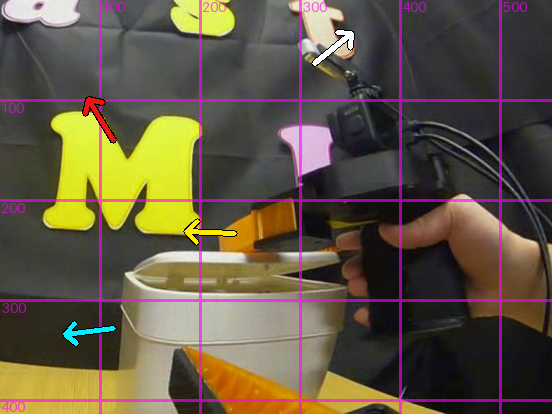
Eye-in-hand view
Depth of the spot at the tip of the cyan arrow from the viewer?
66.4 cm
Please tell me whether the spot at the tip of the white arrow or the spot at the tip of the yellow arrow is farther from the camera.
the spot at the tip of the white arrow
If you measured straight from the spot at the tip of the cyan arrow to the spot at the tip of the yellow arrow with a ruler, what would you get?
37.7 cm
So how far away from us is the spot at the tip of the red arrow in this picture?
79.3 cm
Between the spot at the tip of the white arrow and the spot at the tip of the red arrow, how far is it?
86.2 cm
